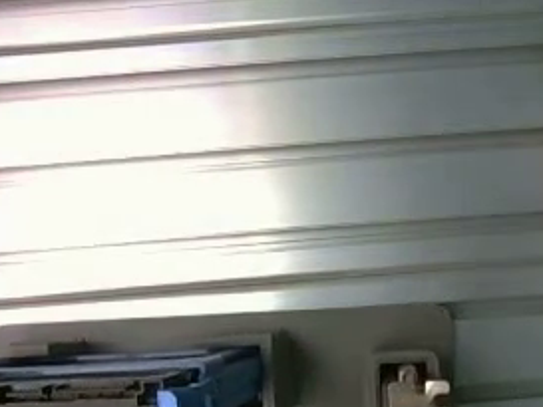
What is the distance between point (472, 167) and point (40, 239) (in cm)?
20.9

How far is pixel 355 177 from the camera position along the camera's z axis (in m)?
0.377

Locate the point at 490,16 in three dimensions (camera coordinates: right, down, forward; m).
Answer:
(0.104, -0.089, 0.375)

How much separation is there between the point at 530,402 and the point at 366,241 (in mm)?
109

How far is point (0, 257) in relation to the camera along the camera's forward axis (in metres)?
0.402

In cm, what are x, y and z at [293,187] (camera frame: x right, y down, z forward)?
(1.1, -0.7, 38.1)

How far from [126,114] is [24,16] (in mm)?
68

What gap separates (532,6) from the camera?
0.372 m

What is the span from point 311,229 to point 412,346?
2.90 inches

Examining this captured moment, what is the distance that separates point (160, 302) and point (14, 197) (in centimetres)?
8.6

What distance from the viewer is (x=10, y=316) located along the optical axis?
1.299ft

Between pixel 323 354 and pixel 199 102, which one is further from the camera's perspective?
pixel 199 102

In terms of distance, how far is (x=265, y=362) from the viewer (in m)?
0.329

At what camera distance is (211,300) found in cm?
38.1

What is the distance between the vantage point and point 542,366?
13.83 inches

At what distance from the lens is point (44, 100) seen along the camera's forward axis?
1.333 ft

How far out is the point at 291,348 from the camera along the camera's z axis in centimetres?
36.6

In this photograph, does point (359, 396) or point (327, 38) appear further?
point (327, 38)

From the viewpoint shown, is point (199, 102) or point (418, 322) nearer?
point (418, 322)

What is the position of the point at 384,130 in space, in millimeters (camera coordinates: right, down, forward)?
(54, -35, 377)

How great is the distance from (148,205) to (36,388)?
171 mm
